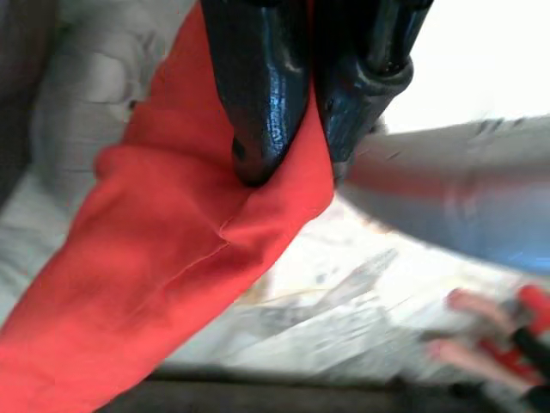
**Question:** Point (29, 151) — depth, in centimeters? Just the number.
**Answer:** 48.6

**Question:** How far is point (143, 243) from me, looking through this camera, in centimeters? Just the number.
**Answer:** 12.3

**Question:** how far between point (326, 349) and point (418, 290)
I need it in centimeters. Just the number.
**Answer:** 36.0

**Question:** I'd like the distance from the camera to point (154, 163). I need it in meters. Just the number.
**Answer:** 0.120

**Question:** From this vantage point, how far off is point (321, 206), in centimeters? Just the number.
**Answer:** 7.8

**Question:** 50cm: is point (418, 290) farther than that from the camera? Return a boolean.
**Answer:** True

